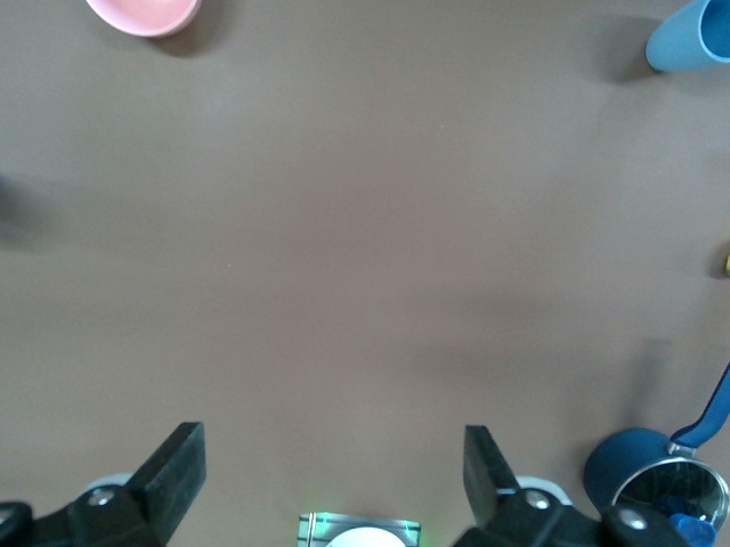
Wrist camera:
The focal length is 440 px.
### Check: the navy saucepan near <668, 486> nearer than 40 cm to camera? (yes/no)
No.

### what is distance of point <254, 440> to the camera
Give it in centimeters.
Approximately 67.1 cm.

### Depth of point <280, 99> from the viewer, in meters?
It's about 0.553 m away.

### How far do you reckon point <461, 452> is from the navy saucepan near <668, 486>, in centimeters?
They're about 29.4 cm apart.

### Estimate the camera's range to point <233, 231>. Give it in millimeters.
About 592 mm.

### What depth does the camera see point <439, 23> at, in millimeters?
The depth is 538 mm.

